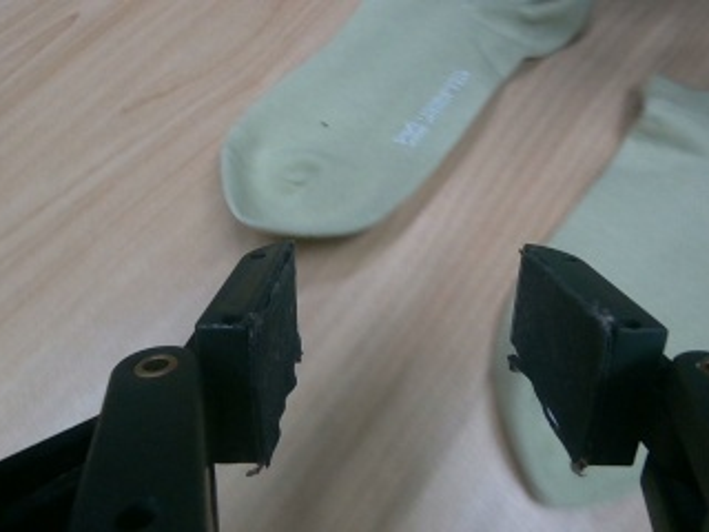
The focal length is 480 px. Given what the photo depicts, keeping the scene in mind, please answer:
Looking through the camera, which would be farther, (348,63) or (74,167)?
(348,63)

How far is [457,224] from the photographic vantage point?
0.595 ft

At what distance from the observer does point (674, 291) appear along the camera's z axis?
0.556ft

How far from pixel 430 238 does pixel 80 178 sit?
137 mm

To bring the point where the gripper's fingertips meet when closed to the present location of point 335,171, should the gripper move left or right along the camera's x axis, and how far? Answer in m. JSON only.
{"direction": "left", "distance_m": 0.019}

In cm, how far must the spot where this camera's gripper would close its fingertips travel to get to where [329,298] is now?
6.1

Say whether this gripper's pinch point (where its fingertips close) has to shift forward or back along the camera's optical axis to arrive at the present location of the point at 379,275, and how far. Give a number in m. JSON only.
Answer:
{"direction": "forward", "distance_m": 0.060}

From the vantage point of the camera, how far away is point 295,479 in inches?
5.82

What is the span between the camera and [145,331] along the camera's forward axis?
0.542ft

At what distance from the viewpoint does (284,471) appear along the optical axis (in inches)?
5.86

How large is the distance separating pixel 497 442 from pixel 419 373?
3.2cm

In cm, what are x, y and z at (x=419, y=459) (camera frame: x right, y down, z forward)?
(2.1, 6.1, 15.0)

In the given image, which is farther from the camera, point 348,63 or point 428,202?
point 348,63

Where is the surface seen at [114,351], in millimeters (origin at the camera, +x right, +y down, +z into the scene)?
(-81, 29, 163)

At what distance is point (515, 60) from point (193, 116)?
0.141 m

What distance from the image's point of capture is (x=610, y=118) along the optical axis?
0.660ft

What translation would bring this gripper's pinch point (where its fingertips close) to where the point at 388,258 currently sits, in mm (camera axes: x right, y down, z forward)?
(1, -10, 63)

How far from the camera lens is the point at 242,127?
0.197m

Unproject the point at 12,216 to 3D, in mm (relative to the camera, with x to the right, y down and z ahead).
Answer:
(-129, -19, 182)

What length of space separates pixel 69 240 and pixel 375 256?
11.3 cm

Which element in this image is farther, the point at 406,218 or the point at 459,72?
the point at 459,72

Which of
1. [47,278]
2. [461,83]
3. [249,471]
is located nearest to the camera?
[249,471]

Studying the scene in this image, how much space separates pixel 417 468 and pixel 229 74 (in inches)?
6.86

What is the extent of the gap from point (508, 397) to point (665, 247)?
0.280 ft

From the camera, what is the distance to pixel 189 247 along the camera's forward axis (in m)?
0.177

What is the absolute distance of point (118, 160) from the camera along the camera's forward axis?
0.628ft

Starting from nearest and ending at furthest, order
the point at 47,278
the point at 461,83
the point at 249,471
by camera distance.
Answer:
the point at 249,471 → the point at 47,278 → the point at 461,83
